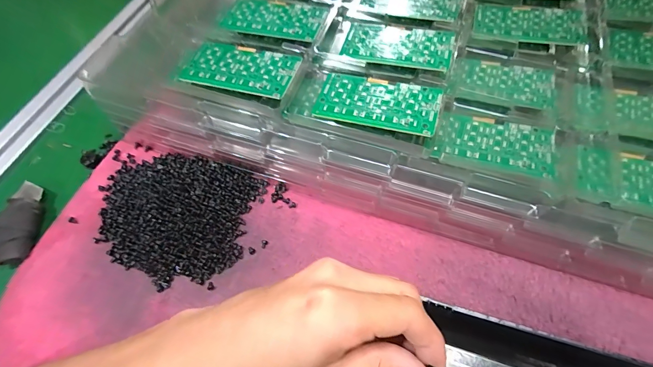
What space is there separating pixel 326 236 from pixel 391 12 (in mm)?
219

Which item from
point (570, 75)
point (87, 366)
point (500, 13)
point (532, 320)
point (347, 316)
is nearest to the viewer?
point (347, 316)

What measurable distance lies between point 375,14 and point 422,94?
110 millimetres

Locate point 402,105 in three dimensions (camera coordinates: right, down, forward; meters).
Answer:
(0.059, -0.060, 0.260)

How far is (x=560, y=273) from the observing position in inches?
10.42

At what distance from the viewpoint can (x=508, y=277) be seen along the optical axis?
265 millimetres

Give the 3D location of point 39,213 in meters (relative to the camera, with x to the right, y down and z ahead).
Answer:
(-0.249, 0.027, 0.299)

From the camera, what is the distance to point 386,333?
15.4 cm

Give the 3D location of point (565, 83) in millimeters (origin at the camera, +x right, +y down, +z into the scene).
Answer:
(209, -88, 292)

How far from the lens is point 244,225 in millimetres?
290

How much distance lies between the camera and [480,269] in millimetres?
269

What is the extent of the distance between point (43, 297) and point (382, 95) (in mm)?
308

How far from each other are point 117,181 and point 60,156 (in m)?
0.079

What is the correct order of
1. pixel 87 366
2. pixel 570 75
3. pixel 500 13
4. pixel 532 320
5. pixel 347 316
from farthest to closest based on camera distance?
pixel 500 13 → pixel 570 75 → pixel 532 320 → pixel 87 366 → pixel 347 316

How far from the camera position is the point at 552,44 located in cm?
30.2

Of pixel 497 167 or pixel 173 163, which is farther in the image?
pixel 173 163

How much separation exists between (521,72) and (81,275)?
1.335ft

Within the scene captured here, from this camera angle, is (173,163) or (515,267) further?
(173,163)

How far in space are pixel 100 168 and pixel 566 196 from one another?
1.269 feet

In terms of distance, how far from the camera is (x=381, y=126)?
0.256m

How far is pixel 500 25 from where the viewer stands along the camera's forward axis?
31.4 centimetres

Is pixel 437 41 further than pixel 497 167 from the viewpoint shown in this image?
Yes

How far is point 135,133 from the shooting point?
337 mm
